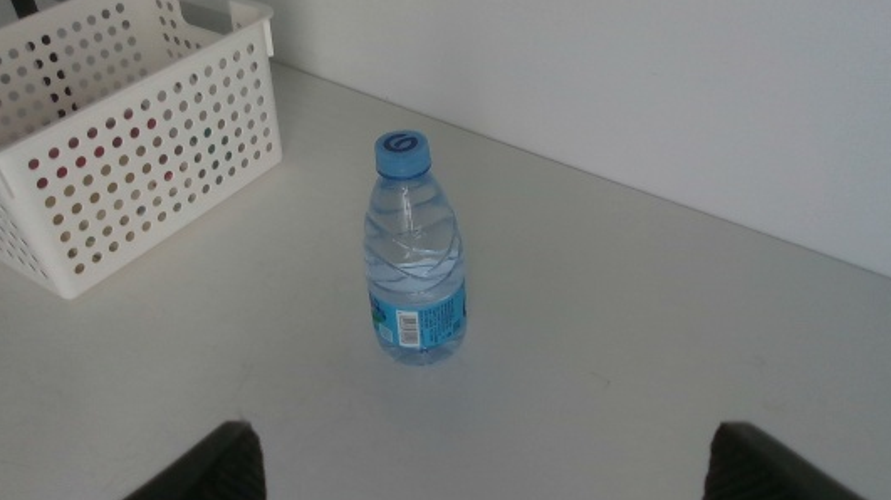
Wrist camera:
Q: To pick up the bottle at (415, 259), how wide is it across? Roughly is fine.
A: 6 cm
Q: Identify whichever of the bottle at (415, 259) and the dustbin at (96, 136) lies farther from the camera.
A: the dustbin
